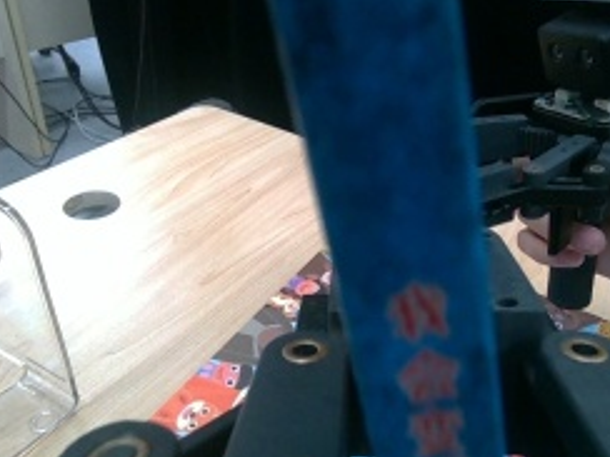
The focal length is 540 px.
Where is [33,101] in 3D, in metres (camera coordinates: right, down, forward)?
(-0.775, -0.367, 1.635)

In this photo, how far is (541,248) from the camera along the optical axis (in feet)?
0.914

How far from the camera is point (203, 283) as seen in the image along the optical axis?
445mm

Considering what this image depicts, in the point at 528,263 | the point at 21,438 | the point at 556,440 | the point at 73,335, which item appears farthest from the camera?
the point at 528,263

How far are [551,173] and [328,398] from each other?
0.176m

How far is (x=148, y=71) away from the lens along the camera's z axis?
152.7cm

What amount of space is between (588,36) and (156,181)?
43.7 centimetres

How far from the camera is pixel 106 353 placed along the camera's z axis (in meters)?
0.382

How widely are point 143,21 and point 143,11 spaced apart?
0.026 m

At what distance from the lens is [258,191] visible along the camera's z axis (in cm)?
56.5

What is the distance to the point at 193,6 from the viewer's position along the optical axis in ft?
5.118

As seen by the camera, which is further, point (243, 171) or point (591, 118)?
point (243, 171)

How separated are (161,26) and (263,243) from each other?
1.197 metres

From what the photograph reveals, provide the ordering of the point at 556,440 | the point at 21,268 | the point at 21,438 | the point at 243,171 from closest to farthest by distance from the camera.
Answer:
the point at 556,440, the point at 21,268, the point at 21,438, the point at 243,171

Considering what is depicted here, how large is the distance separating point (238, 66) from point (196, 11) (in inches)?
8.06

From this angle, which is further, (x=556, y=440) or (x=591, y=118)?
(x=591, y=118)

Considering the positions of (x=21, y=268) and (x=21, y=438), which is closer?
(x=21, y=268)

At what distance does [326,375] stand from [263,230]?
44.5 cm

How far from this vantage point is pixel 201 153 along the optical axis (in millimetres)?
620

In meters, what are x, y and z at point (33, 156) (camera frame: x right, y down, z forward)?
(-0.809, -0.217, 1.706)

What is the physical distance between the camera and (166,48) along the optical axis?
5.048ft

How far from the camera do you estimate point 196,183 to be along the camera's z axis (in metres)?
0.570

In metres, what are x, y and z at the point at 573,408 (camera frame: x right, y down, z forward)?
(0.031, 0.021, 0.059)
